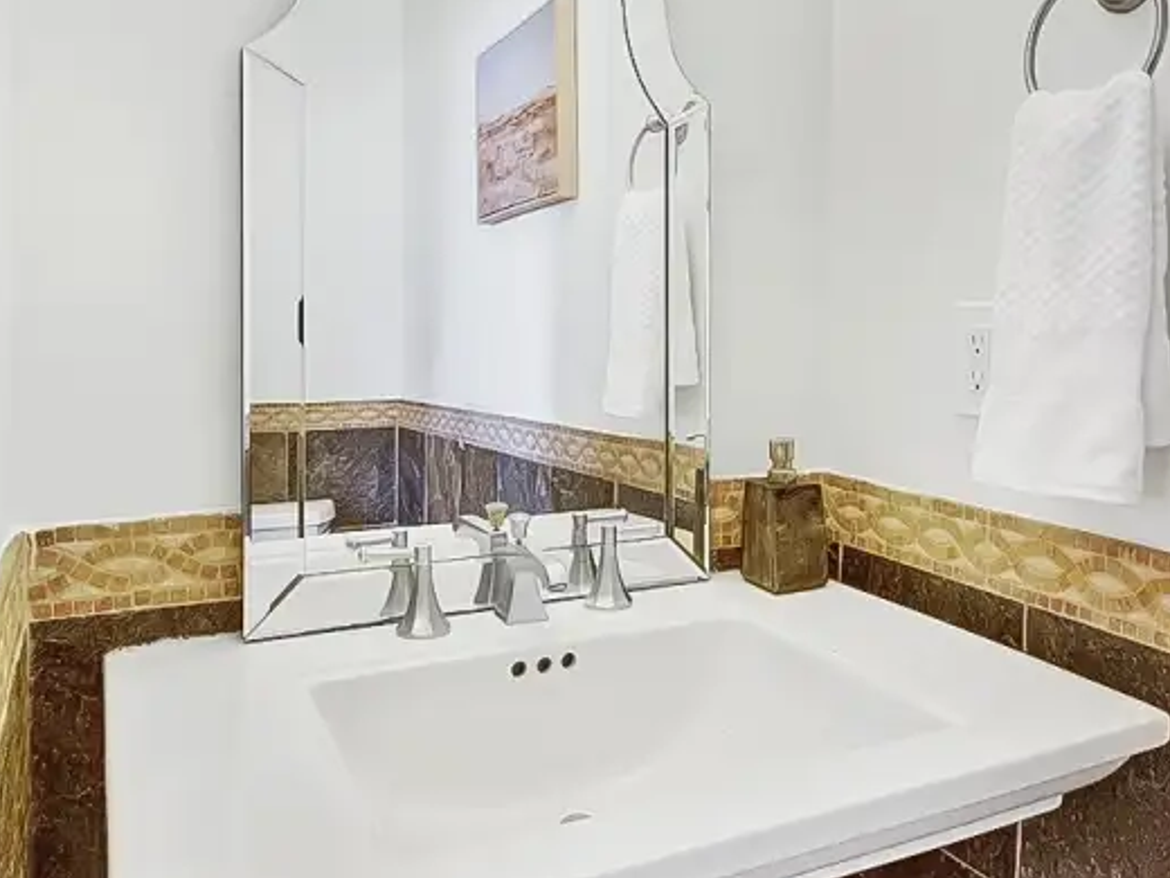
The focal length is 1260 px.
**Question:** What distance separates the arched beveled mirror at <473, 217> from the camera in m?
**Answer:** 1.35

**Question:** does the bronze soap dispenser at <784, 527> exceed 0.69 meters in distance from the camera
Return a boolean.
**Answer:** true

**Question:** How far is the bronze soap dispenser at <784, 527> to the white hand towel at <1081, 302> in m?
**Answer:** 0.47

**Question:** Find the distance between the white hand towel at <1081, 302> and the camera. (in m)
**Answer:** 1.11

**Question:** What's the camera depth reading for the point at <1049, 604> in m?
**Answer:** 1.23

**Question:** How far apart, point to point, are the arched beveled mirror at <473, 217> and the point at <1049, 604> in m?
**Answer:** 0.71

